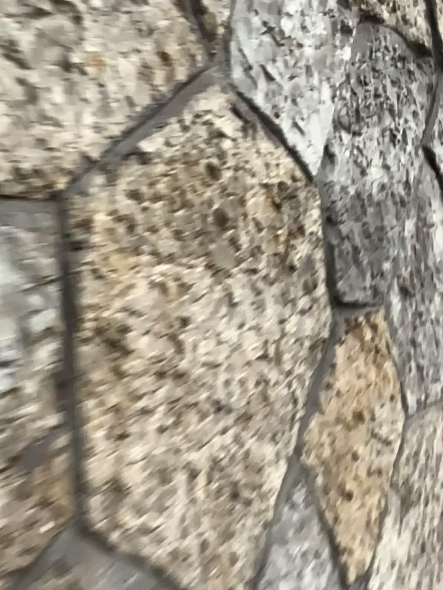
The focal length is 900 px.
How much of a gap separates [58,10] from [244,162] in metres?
0.34

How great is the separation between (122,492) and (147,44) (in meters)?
0.48

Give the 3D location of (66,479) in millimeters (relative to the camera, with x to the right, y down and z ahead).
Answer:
(-149, 179, 866)

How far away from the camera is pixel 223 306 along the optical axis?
1090 millimetres

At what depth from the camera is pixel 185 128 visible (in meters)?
1.03

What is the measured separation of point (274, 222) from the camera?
119 centimetres

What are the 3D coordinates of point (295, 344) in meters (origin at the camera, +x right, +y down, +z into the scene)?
(0.10, 0.07, 1.24)

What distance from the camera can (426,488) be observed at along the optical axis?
5.36 ft

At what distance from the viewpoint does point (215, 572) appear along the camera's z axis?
107 centimetres

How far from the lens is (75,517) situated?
2.87ft

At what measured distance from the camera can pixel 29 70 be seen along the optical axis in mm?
830

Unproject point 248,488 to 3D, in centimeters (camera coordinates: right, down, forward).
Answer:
(3, 25, 114)

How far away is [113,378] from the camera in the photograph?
3.03ft

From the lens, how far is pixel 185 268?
40.3 inches
